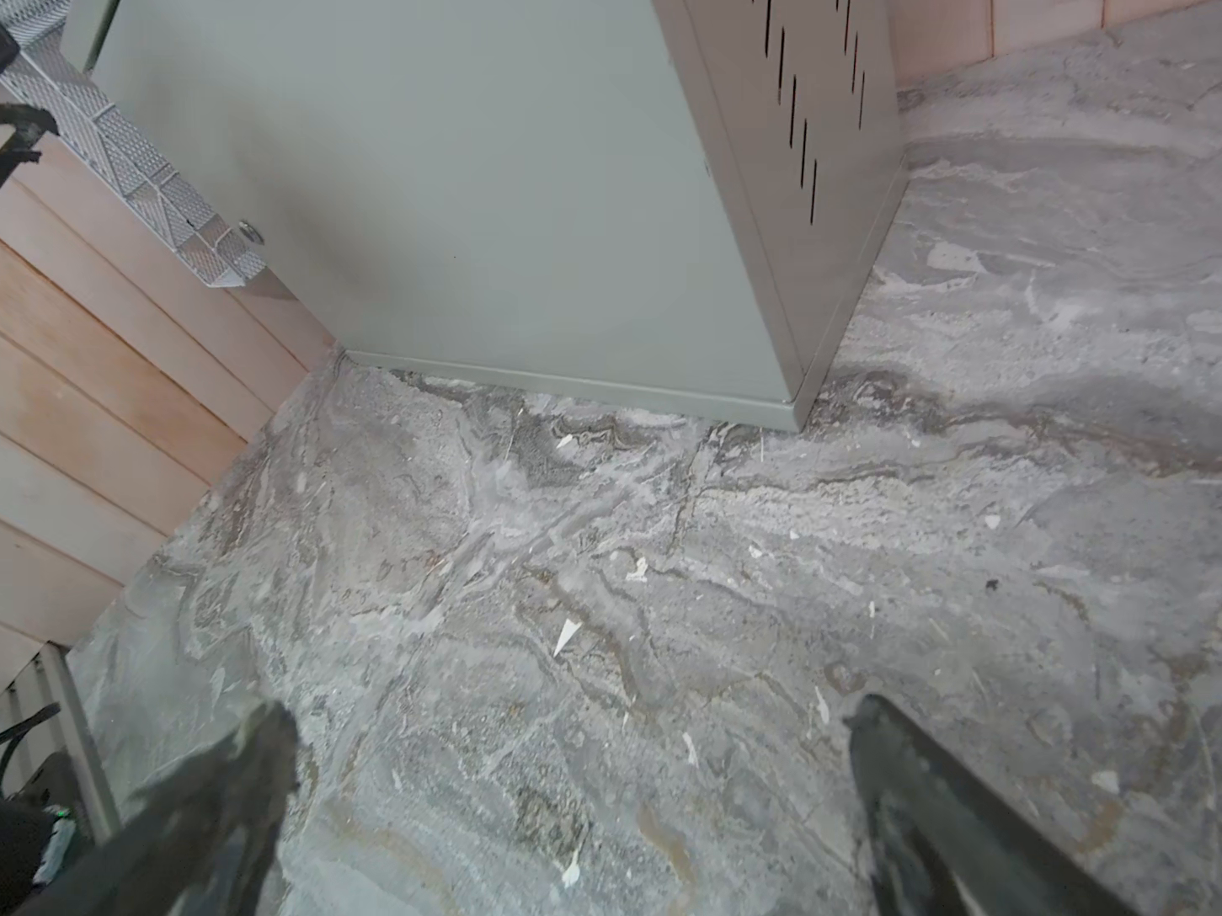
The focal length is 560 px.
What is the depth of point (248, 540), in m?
0.530
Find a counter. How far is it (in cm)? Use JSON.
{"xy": [452, 174], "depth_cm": 29.9}
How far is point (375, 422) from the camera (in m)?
0.552
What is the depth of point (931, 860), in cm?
7.9
